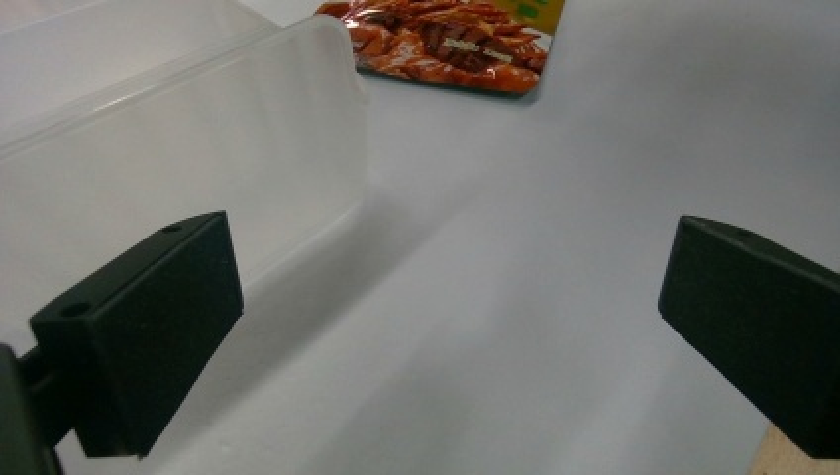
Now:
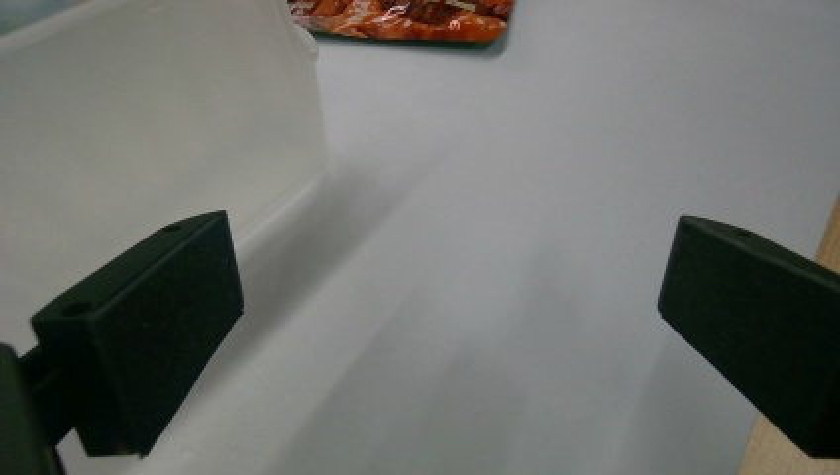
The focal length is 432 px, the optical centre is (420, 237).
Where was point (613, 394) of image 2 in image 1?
[616, 433]
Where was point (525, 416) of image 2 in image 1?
[533, 445]
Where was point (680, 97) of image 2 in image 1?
[699, 157]
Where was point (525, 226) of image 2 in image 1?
[545, 267]
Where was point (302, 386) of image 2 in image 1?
[330, 397]
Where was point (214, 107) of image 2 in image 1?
[281, 143]
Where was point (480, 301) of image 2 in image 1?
[498, 334]
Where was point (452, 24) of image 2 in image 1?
[489, 73]
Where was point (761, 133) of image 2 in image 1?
[775, 198]
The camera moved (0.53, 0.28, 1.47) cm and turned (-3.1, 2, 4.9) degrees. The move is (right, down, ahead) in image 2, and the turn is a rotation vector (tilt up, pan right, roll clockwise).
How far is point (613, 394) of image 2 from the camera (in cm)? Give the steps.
Match in image 1: (616, 433)
Lens distortion: small
Without the rotation = (616, 433) rotated by (3.1, -2, -4.9) degrees = (609, 387)
Parallax in y = 387 - 394 = -7 px, too small to triangulate
Estimated depth ≈ 12.8 cm
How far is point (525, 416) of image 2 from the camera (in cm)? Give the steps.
Match in image 1: (533, 445)
Lens distortion: small
Without the rotation = (533, 445) rotated by (3.1, -2, -4.9) degrees = (530, 406)
Parallax in y = 406 - 416 = -10 px
Pixels from centre = 406 - 237 = 169 px
Depth = (focal length * move down - pixels from centre * move ahead) / parallax = (432 * 0.28 - 169 * 1.47) / (-10) = (120.96 - 248.43) / (-10) = -127.47 / (-10) = 12.7 cm
